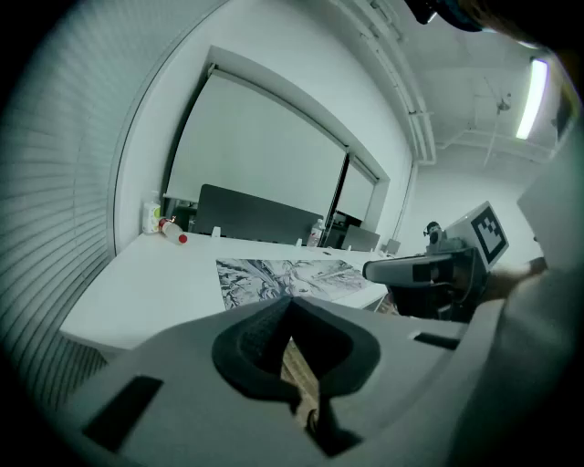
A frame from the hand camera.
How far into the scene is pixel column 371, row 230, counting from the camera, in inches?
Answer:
70.4 inches
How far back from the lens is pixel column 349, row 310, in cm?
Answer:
7.8 centimetres
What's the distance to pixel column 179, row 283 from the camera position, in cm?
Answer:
29.1 centimetres
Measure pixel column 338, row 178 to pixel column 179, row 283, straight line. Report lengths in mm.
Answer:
1370 millimetres
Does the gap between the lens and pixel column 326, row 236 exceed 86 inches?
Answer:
No
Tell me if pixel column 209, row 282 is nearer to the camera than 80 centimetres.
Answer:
Yes
